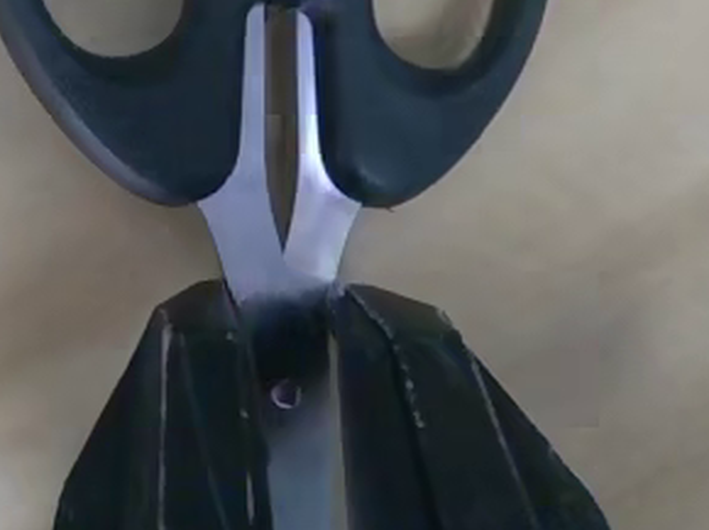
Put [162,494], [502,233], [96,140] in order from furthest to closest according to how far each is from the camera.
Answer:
[502,233] → [96,140] → [162,494]

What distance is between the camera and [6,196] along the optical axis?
101 millimetres

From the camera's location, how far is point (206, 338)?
0.08 metres

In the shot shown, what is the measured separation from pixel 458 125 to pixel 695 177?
0.128 ft

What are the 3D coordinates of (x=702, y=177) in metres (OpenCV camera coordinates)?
(0.043, -0.011, 0.129)

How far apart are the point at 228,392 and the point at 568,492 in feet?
0.09

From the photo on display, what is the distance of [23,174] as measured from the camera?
0.334 feet

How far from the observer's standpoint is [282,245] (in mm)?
98

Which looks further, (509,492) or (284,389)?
(284,389)

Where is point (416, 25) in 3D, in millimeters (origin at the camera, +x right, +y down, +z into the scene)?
(7, -28, 115)

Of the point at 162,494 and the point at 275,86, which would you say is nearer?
the point at 162,494

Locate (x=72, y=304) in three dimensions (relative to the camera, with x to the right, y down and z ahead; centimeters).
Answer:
(-3.1, 0.4, 10.4)

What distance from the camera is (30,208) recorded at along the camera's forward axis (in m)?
0.10

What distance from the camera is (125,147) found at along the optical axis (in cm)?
9.2

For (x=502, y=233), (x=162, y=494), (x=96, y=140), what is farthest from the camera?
(x=502, y=233)

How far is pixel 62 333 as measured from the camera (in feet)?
0.34

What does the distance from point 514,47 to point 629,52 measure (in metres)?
0.02

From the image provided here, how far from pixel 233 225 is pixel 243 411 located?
2.6 centimetres

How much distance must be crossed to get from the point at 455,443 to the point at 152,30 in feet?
0.19

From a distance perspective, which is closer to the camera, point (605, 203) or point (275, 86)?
point (275, 86)

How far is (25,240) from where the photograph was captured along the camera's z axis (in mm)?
102

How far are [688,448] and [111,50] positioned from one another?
0.09 metres

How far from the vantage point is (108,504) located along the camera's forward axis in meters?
0.07
